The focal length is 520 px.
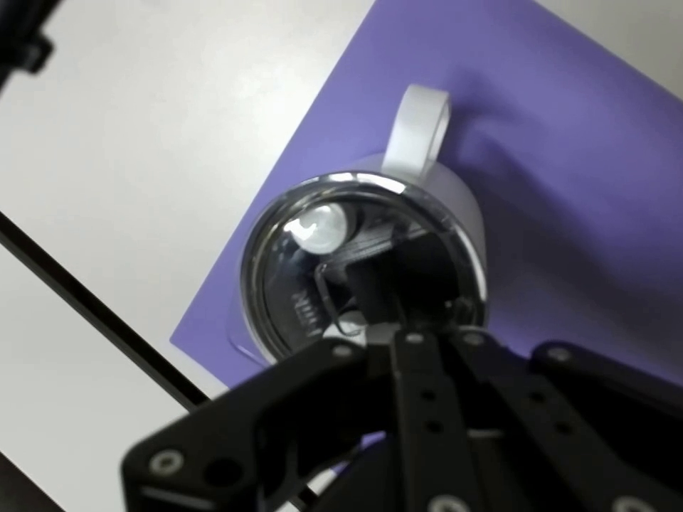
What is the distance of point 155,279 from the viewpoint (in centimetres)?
31.6

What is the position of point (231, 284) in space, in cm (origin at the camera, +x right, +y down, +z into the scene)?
(-6.4, 1.6, 30.2)

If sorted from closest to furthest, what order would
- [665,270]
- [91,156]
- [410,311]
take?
[410,311] < [665,270] < [91,156]

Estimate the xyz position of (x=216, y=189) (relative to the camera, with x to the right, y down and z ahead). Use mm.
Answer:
(-70, -37, 290)

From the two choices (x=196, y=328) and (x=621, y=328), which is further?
(x=196, y=328)

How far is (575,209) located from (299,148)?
0.136 meters

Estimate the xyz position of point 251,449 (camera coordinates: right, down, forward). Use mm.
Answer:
(-16, 34, 90)

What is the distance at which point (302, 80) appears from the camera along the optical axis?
0.262 m

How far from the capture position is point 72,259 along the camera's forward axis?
0.329 metres

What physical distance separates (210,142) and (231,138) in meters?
0.013

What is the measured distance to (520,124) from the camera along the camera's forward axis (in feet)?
0.790

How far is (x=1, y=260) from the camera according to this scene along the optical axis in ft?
1.131

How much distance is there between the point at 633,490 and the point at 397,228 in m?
0.111

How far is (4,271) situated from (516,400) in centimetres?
36.1

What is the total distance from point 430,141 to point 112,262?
232 millimetres

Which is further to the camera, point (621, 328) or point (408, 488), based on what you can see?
point (621, 328)

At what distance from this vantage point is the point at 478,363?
0.389 feet

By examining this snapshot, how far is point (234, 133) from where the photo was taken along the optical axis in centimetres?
27.8

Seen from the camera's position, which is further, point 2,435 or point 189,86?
point 2,435

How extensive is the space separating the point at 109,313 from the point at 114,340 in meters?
0.018

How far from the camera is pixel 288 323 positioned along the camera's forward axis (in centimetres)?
19.3

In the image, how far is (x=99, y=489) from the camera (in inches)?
3.10

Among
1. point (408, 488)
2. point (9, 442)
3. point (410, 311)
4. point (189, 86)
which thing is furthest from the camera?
point (9, 442)
